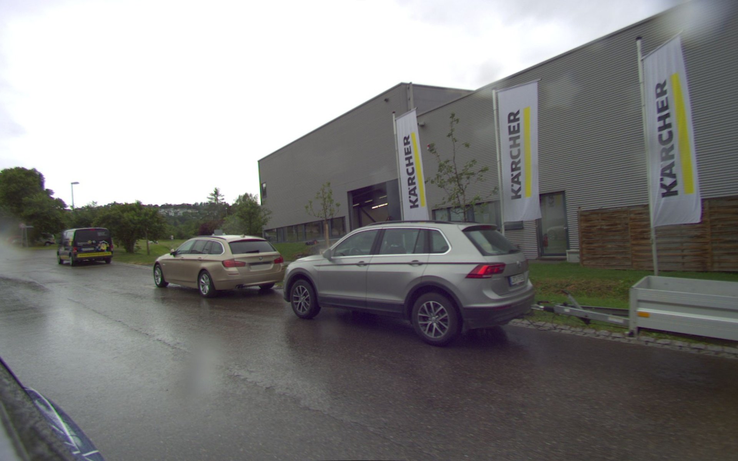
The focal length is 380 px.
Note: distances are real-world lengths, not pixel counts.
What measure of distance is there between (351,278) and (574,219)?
1191 centimetres

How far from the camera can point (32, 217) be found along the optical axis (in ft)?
155

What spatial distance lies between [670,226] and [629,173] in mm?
3366

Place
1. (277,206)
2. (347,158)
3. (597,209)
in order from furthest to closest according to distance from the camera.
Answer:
(277,206) > (347,158) > (597,209)

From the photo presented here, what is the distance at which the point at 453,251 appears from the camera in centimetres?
495

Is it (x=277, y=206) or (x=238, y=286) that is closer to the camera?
(x=238, y=286)

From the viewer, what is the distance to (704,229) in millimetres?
9742

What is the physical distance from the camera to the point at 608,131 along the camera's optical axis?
1346 cm

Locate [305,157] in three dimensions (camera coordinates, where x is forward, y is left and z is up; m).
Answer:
(30.04, 4.51, 5.48)

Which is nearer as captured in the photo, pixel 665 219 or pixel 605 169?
pixel 665 219

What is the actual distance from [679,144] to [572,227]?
6246 mm

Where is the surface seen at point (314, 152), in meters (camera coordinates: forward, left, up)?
(29.07, 3.70, 5.63)

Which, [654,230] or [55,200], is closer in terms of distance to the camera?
[654,230]

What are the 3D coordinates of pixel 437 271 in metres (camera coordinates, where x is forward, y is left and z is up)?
(4.93, -0.95, -0.53)

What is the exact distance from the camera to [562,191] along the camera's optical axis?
48.8ft

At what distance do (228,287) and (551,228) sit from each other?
525 inches

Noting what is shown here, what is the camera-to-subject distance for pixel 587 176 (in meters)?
14.0

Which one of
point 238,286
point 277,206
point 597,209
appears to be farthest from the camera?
point 277,206

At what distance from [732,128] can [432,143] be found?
943 cm

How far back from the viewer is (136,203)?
23.8 metres

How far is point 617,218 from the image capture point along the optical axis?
443 inches

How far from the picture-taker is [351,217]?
85.3 ft

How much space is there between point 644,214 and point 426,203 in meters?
6.29
